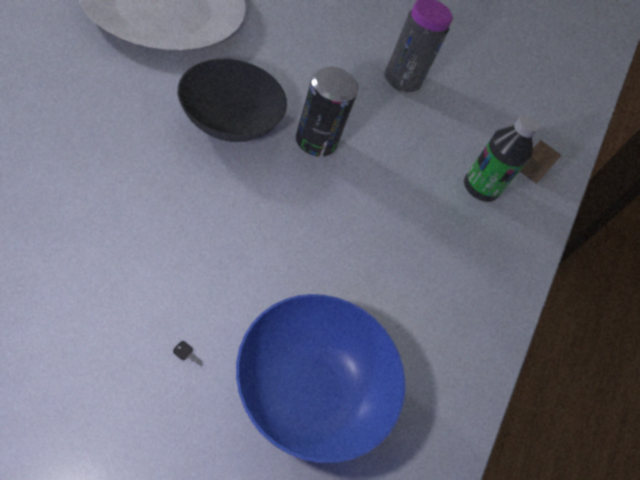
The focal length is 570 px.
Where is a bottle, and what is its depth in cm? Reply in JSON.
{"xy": [501, 160], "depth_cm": 81.5}
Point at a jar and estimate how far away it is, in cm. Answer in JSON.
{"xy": [418, 45], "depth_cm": 90.1}
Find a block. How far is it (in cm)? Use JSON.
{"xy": [540, 161], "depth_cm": 91.4}
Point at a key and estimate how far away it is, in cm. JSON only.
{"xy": [186, 352], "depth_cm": 64.2}
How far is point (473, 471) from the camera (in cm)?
64.8
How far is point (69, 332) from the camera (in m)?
0.627
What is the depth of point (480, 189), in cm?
86.9
